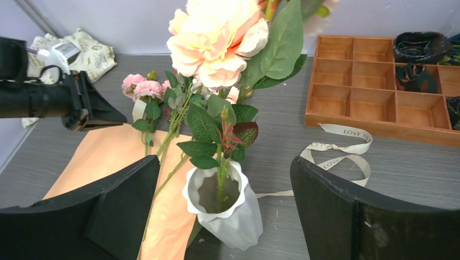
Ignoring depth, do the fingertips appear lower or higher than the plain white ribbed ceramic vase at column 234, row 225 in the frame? Higher.
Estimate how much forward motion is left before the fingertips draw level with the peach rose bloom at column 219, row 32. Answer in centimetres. Roughly 5.5 cm.
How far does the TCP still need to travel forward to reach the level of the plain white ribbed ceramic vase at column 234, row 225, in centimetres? Roughly 0.6 cm.
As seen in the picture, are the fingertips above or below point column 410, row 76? Below.
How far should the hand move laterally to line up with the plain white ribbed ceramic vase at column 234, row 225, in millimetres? 11 mm to the right.
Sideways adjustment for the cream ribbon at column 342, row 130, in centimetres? 25.1 cm to the right.
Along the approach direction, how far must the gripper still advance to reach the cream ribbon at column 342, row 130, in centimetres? Roughly 24.3 cm.
